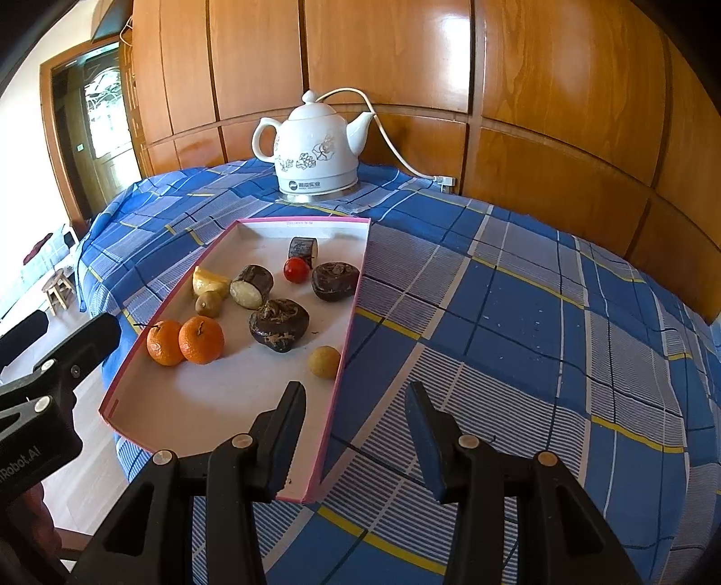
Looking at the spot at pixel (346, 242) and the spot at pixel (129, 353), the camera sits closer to the spot at pixel (129, 353).
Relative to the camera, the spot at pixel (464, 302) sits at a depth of 10.5 inches.
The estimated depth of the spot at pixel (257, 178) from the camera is 20.7 inches.
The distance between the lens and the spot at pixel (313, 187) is 16.8 inches.
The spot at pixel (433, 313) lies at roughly 10.1 inches from the camera.
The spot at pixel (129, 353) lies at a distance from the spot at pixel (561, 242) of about 23.3 inches.
